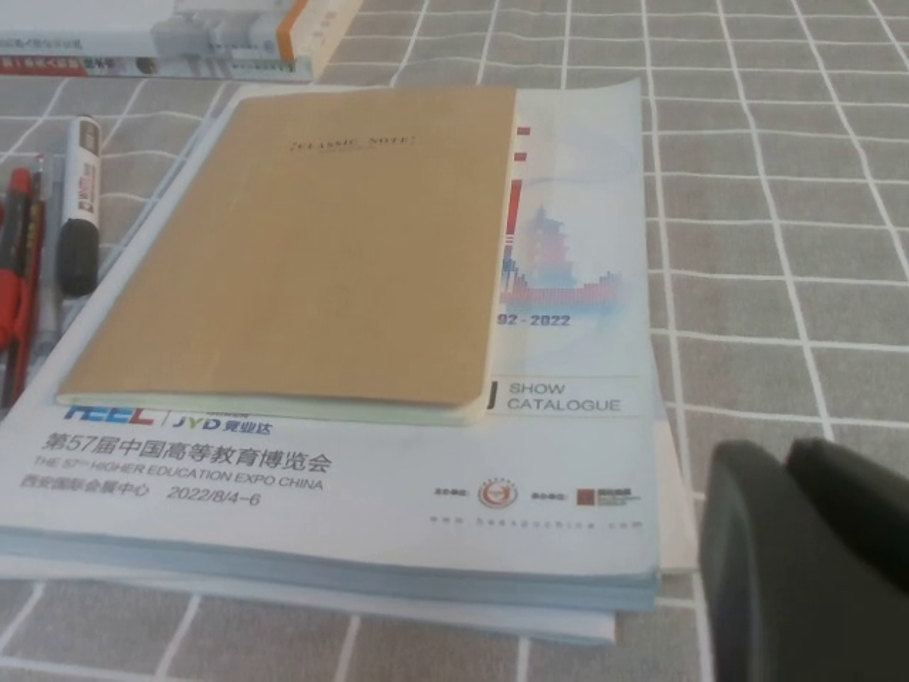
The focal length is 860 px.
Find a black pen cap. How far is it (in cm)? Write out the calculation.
Pixel: (80, 242)
Opposite edges: (57, 257), (98, 257)
Apparent size = 98 - 57 = 41 px
Physical size ~ 1.7 cm
Distance from the camera = focal length * physical size / apparent size = 860 * 1.7 / 41 = 35.7 cm
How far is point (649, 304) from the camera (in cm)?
33.9
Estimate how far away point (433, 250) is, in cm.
33.1
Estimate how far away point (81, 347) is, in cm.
31.0
